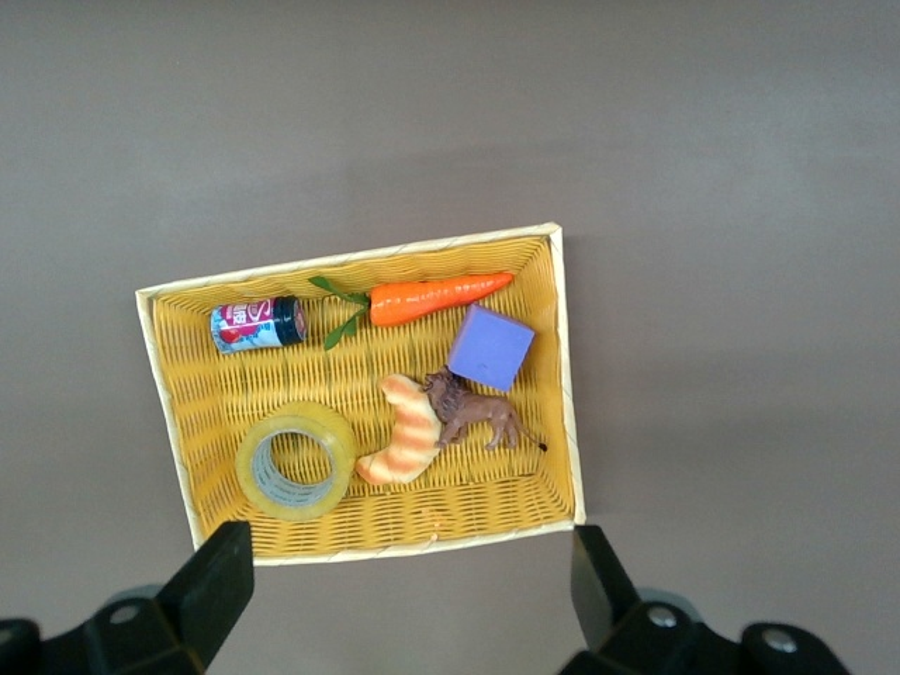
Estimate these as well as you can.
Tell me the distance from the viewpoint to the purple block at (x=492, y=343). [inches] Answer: That's 19.4 inches.
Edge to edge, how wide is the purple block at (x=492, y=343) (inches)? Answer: Probably around 2.5 inches.
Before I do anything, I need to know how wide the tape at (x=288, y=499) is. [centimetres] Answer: 10.9 centimetres or so.
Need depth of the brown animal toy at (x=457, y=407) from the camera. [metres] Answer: Somewhere near 0.534 metres.
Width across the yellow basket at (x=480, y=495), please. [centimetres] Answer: Approximately 38.3 centimetres.
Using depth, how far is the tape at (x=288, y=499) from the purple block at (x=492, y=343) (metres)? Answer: Approximately 0.259 metres.
